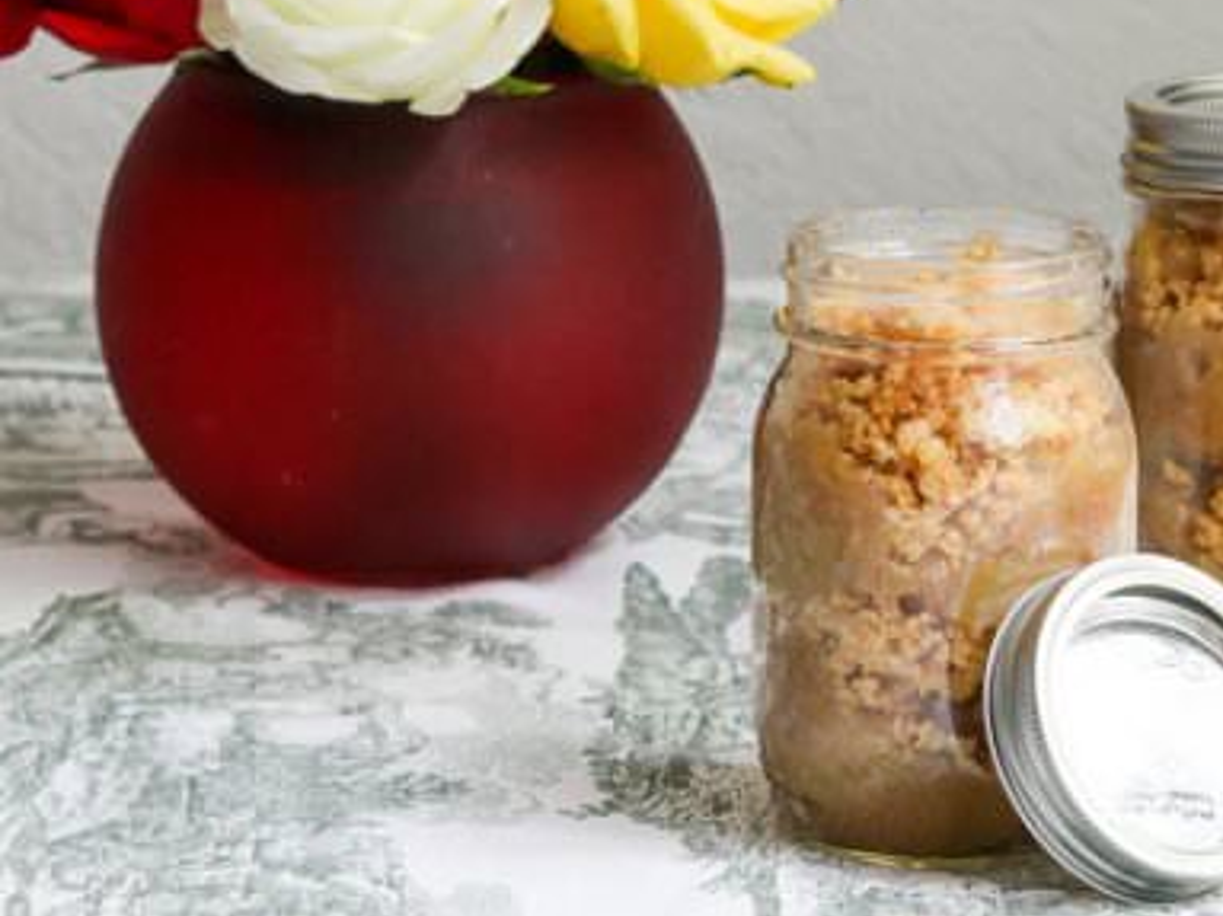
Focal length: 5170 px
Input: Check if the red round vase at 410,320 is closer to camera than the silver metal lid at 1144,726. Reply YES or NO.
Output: NO
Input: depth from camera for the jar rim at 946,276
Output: 1.10 m
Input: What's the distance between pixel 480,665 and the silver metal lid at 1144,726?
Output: 0.21 m
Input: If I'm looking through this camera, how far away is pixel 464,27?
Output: 1.19 m
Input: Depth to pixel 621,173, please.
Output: 1.27 m
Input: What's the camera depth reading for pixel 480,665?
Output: 1.22 m
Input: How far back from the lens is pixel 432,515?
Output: 1.26 m
